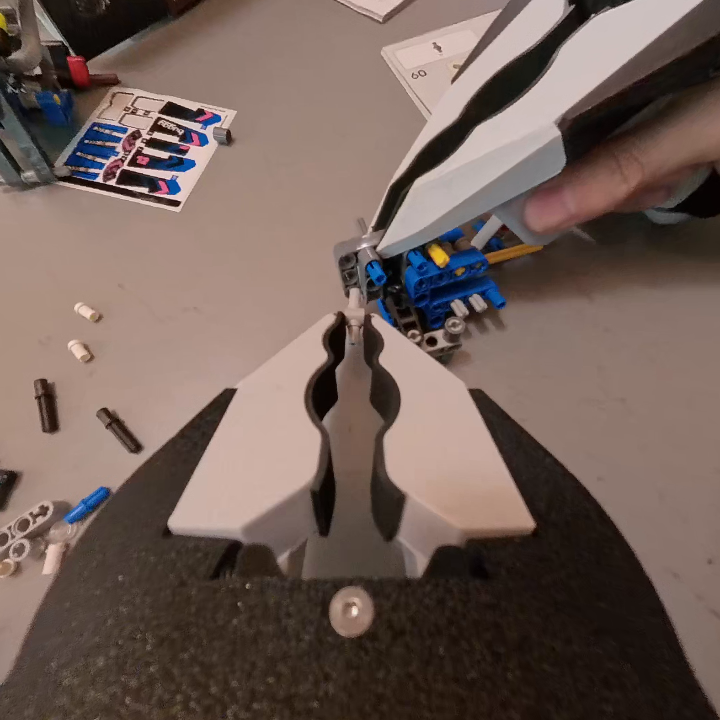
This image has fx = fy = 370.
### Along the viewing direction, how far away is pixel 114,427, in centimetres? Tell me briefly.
The depth of pixel 114,427 is 15.1 cm.

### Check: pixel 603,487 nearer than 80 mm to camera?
No

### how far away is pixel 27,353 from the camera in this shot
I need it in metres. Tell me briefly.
Pixel 27,353 is at a depth of 0.168 m.

